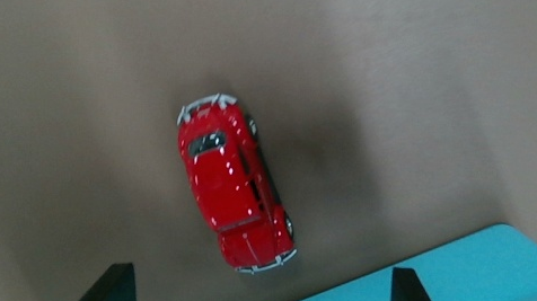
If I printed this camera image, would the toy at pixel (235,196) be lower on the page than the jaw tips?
No.

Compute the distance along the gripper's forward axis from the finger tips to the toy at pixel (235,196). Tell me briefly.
0.09 metres in the pointing direction.

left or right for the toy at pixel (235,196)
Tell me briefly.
Left.

